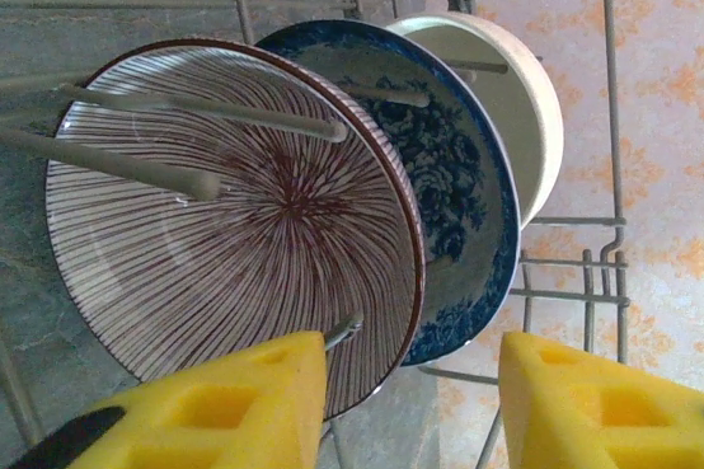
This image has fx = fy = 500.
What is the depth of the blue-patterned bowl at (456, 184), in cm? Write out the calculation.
Physical size ≈ 10.2 cm
Edges: (346, 20), (485, 326)
Apparent size = √((485 − 346)² + (326 − 20)²) = 336 px
Distance = focal length × physical size ÷ apparent size = 500 × 10.2 ÷ 336 = 15.2 cm
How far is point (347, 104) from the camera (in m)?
0.119
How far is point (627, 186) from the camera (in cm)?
43.0
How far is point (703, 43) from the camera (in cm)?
40.6
